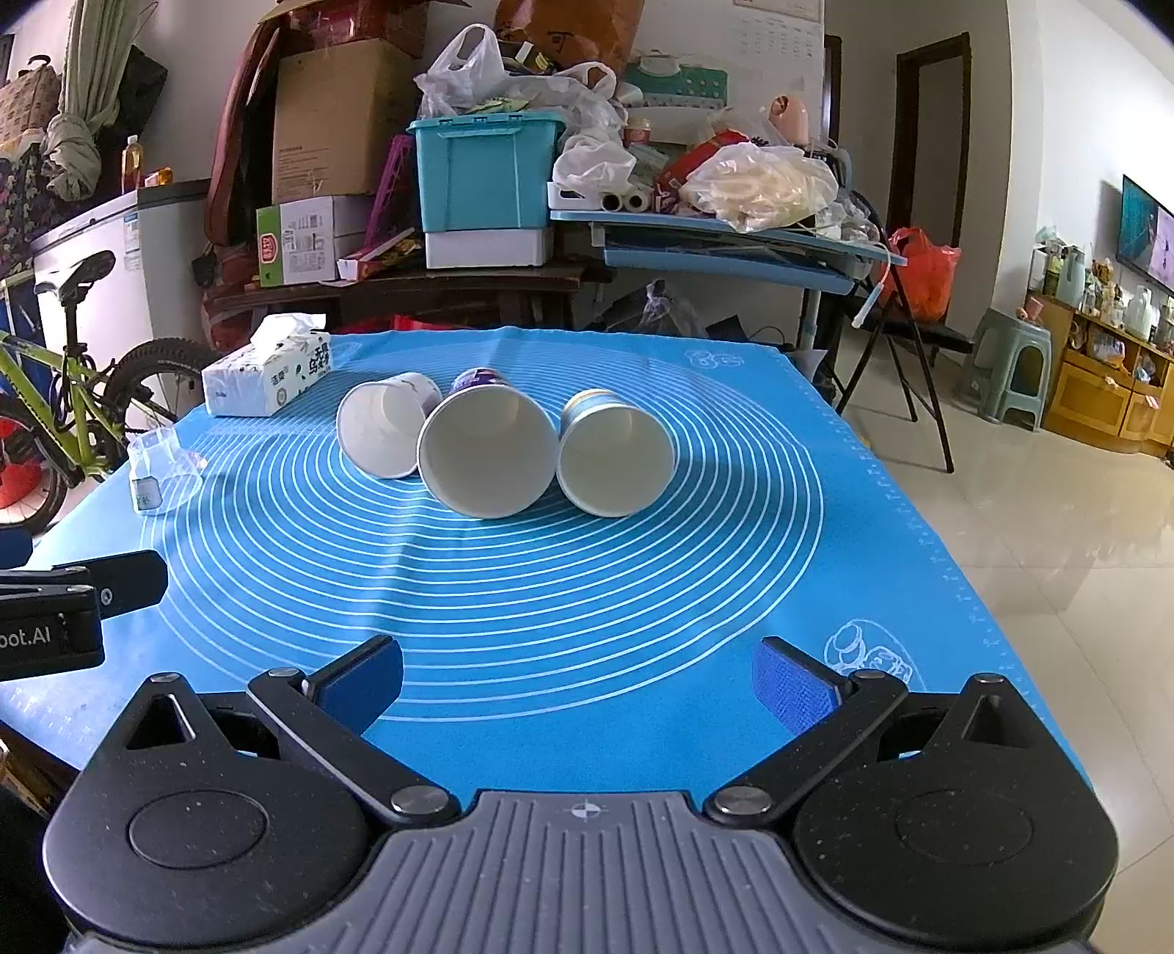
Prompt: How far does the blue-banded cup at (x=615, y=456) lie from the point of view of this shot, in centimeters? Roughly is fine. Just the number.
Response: 31

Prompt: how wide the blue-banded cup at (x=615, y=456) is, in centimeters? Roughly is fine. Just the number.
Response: 7

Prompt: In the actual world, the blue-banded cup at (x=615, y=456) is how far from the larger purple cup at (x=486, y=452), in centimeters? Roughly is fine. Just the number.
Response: 7

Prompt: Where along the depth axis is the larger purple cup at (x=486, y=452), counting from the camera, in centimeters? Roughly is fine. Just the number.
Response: 30

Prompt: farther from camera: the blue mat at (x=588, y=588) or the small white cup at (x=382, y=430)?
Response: small white cup

